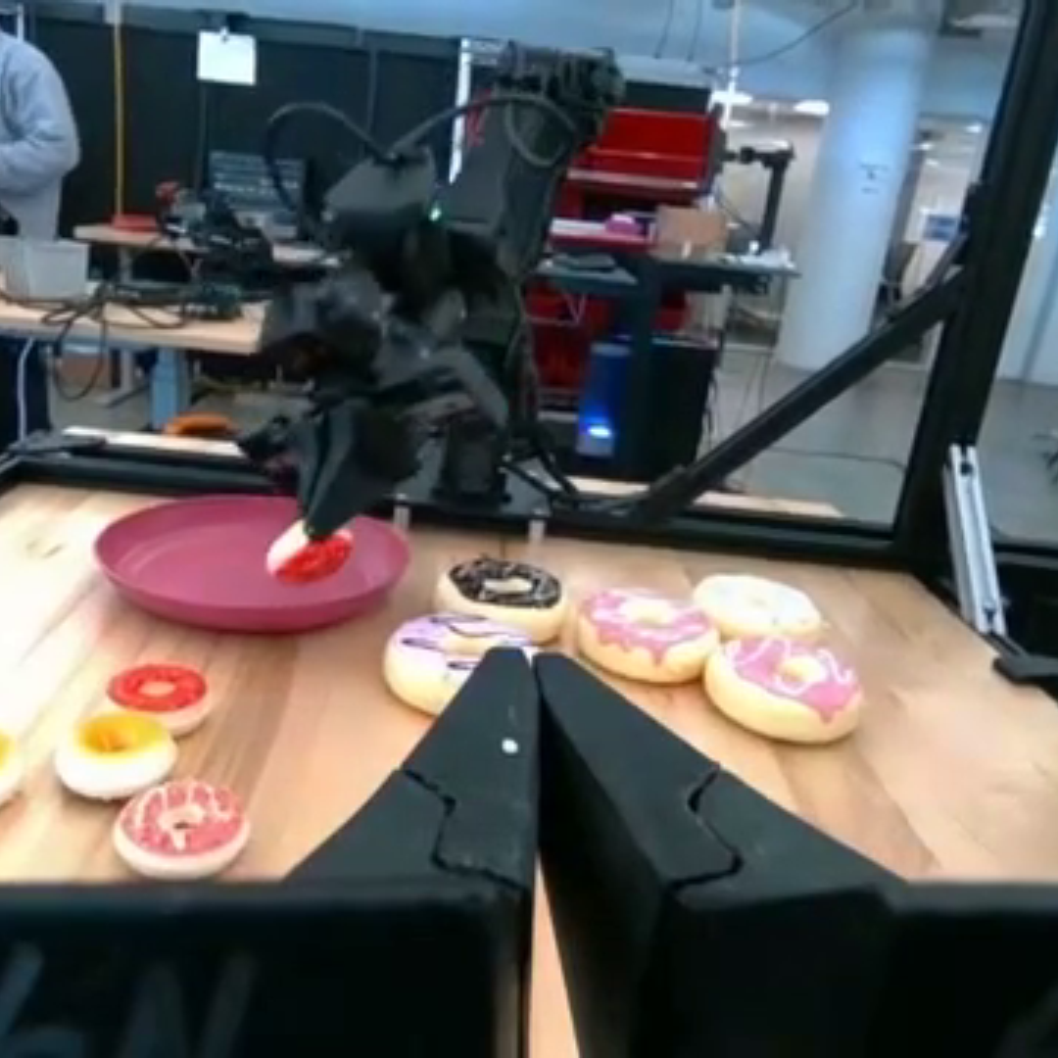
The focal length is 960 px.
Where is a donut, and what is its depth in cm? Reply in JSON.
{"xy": [180, 836], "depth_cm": 35.1}
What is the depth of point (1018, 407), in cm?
454.6
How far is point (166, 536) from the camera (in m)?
0.650
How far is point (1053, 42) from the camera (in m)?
0.636
